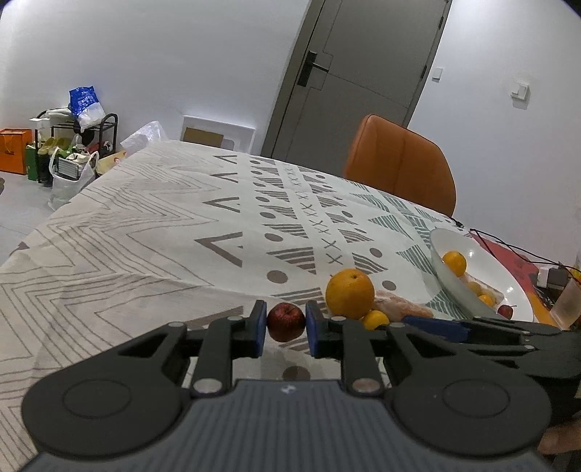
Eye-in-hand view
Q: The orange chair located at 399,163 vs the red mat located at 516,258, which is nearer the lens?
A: I'd say the red mat.
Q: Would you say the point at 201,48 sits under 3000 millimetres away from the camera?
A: Yep
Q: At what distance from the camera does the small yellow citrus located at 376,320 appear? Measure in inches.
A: Looks like 7.7 inches.
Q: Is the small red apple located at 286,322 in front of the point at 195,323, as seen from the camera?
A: Yep
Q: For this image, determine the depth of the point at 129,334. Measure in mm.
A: 140 millimetres or so.
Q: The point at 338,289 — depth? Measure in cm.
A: 20.6 centimetres.
